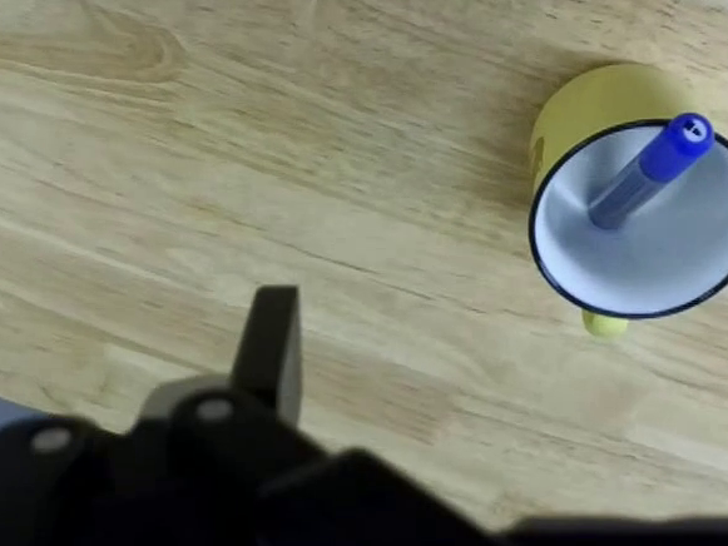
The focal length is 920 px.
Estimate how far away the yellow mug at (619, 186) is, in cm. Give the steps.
Actual span ≈ 11.3 cm
Endpoints: (548, 103), (711, 295)
Span in the image = √((711 - 548)² + (295 - 103)²) = 252 px
Depth = focal length × actual span / span in the image = 920 × 11.3 / 252 = 41.3 cm
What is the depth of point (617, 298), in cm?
41.2
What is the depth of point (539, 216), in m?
0.394
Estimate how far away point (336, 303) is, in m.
0.525
